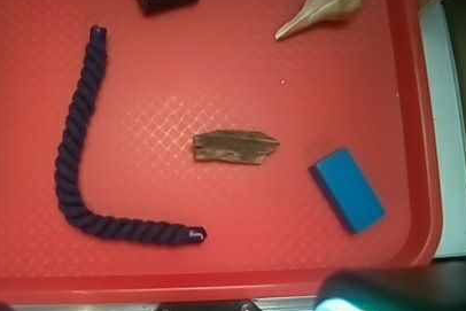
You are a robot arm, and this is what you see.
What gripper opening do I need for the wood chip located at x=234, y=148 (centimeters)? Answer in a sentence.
The wood chip located at x=234, y=148 has a width of 2.4 cm.
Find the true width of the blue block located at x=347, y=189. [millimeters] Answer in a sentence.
For the blue block located at x=347, y=189, the width is 32 mm.
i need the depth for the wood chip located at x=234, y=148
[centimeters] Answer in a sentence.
In camera coordinates, the wood chip located at x=234, y=148 has a depth of 27.0 cm.
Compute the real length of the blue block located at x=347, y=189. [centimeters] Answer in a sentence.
The estimated length of the blue block located at x=347, y=189 is 6.0 cm.
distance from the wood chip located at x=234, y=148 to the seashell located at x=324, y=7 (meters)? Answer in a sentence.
The Euclidean distance from the wood chip located at x=234, y=148 to the seashell located at x=324, y=7 measures 0.131 m.
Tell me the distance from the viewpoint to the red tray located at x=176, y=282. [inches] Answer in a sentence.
The red tray located at x=176, y=282 is at a depth of 10.5 in.
